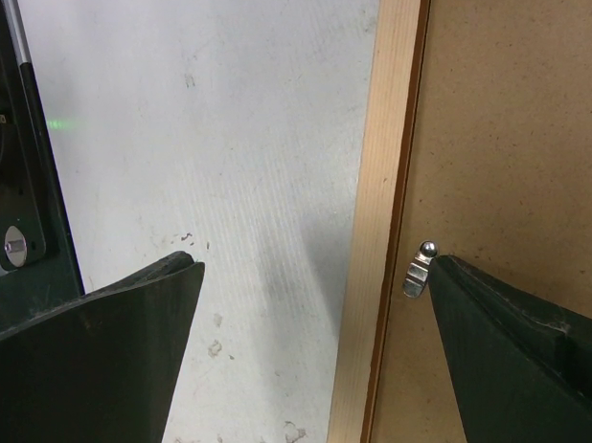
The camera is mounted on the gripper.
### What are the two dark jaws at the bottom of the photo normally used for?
Gripping and picking up objects

### Identify whether the backing board seen at <589, 127> is left or right of the gripper in the image.
Right.

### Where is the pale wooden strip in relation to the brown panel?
The pale wooden strip is next to the brown panel, along its left edge.

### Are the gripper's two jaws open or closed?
Open

### If the end effector travels 4 centimetres straight along where it's pointed, does it stop short of the backing board seen at <589, 127>? True or false?
False.

